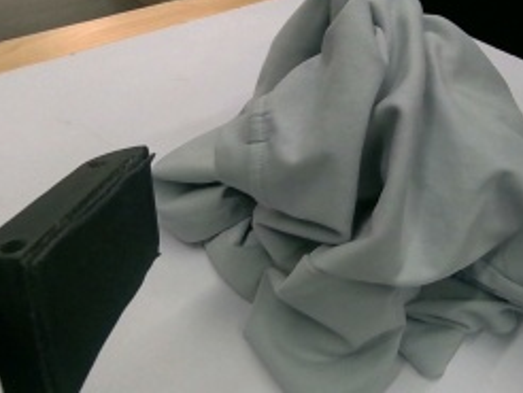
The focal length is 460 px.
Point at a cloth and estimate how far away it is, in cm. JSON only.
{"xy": [385, 192], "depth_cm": 19.9}
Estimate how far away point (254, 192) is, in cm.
21.7
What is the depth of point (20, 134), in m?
0.34
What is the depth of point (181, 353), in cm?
23.0
